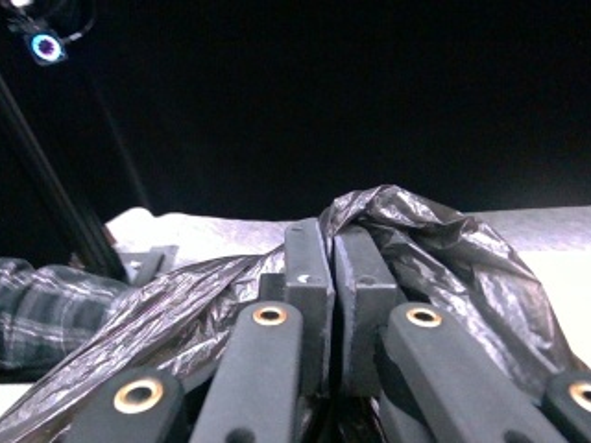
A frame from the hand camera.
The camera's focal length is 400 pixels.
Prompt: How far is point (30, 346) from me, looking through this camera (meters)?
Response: approximately 0.383m

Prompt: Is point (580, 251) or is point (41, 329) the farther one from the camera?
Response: point (580, 251)

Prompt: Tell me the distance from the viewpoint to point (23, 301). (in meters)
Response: approximately 0.390m

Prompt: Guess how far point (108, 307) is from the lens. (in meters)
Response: approximately 0.376m

